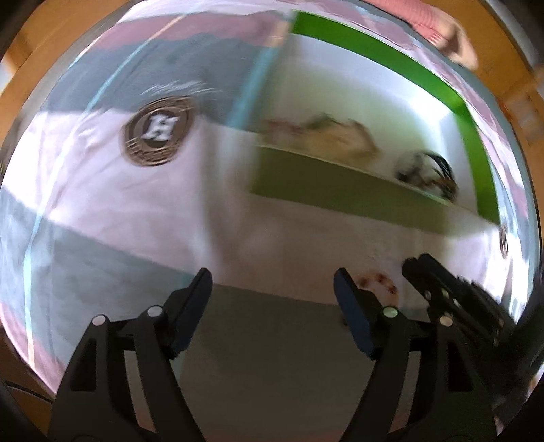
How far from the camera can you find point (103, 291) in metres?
0.123

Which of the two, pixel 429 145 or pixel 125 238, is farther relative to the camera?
pixel 429 145

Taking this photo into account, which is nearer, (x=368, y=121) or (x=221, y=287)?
(x=221, y=287)

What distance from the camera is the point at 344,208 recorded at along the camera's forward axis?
0.162 metres

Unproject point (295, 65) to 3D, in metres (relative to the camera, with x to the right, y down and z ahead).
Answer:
(0.030, -0.188, 0.209)

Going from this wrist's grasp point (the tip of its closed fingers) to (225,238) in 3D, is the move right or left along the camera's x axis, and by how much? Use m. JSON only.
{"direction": "left", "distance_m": 0.034}

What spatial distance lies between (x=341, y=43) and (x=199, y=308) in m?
0.289

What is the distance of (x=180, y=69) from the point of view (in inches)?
7.14

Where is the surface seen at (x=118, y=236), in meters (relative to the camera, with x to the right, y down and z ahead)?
(-0.124, 0.016, 0.136)

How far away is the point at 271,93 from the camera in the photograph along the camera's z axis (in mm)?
190

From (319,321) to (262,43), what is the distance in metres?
0.327

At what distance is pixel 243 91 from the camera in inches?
7.31

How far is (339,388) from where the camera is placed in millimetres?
135

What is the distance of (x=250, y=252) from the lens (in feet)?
0.500

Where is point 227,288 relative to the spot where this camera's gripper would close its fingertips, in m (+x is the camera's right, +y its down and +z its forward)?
(-0.032, 0.017, 0.013)

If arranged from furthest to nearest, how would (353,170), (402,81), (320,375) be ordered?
(402,81)
(320,375)
(353,170)

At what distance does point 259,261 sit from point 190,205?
6.8cm

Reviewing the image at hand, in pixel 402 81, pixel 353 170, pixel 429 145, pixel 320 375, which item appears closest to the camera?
pixel 353 170

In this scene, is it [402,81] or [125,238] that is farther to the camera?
[402,81]

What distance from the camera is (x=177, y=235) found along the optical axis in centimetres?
14.6

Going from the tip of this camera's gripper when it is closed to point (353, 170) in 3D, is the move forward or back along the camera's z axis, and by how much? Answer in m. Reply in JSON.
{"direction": "back", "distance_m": 0.029}

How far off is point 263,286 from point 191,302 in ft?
0.241

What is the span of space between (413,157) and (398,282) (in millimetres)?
126

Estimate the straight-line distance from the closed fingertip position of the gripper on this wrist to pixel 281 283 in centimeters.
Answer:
2.6

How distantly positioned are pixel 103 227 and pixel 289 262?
16.0 centimetres

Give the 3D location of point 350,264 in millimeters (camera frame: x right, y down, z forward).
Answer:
(65, 39, 163)

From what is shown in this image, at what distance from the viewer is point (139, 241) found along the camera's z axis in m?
0.139
